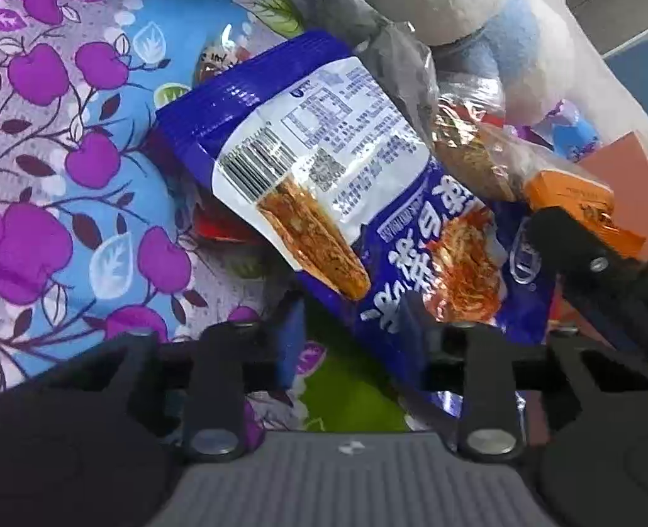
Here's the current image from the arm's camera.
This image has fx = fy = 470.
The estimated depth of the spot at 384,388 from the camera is 7 inches.
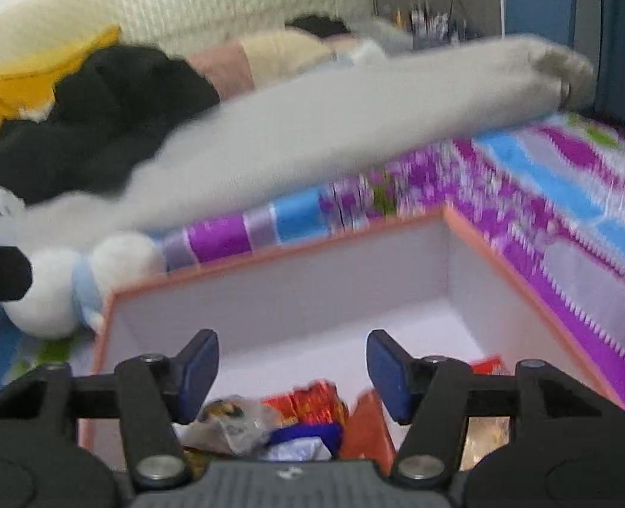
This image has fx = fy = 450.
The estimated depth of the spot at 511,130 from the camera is 30 inches.
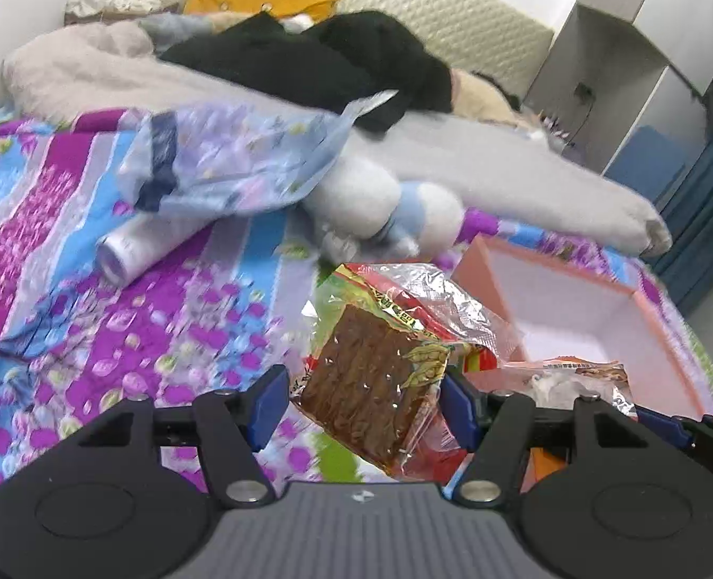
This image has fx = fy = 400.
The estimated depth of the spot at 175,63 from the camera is 26 inches.
